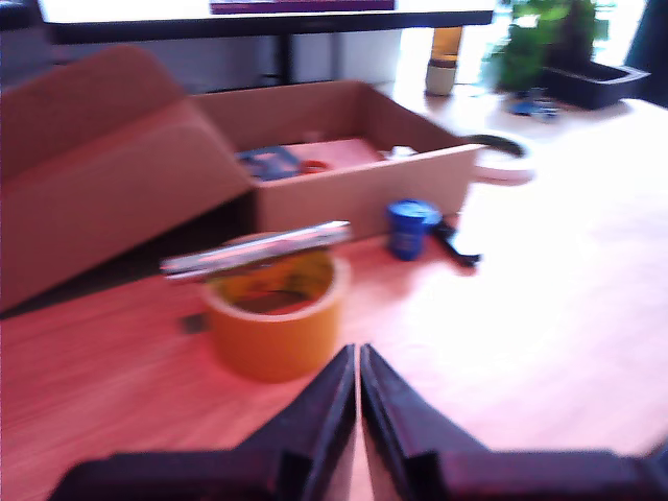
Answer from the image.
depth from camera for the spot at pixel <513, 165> 513 millimeters or so.
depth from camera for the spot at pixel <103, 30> 452 millimeters or so.
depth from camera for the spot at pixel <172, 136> 286 millimeters or so.
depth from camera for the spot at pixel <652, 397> 284 millimeters or so.
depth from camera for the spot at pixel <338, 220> 372 millimeters or so.
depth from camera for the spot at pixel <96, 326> 304 millimeters or so.
